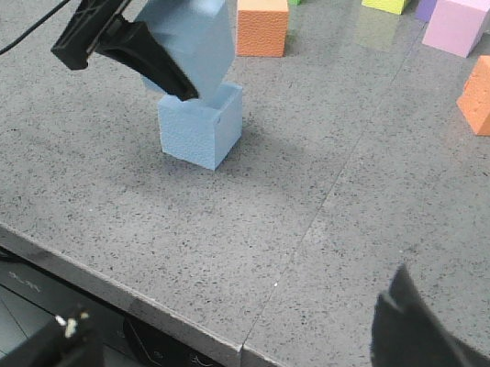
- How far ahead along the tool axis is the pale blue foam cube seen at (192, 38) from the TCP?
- 26.1 cm
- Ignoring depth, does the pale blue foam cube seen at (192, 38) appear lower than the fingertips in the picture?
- no
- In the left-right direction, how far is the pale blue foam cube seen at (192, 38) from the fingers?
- left 2.9 cm
